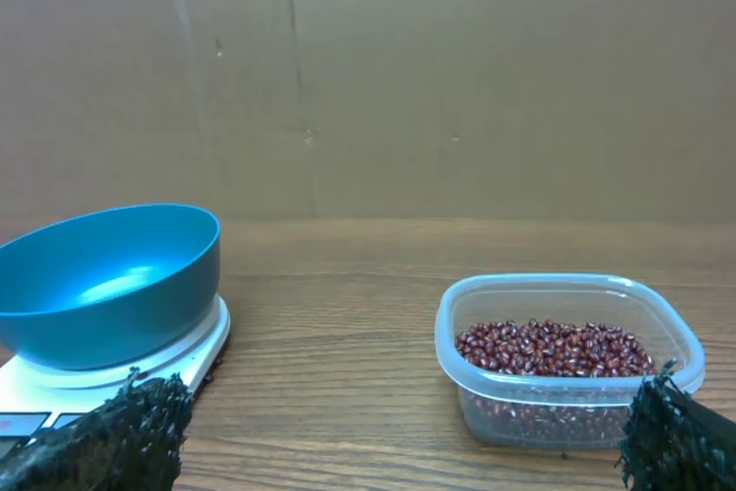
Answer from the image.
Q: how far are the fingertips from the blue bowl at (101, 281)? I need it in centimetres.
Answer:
41.1 cm
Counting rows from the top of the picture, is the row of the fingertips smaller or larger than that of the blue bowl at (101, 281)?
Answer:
larger
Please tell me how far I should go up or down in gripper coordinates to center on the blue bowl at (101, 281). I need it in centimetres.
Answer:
down by 13.2 cm
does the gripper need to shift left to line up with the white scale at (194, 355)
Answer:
yes
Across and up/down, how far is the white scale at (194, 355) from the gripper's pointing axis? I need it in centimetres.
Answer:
left by 16.9 cm; down by 15.6 cm
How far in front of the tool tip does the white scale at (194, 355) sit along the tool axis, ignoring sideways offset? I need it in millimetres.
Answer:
204 mm
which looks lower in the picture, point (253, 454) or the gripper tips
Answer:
point (253, 454)
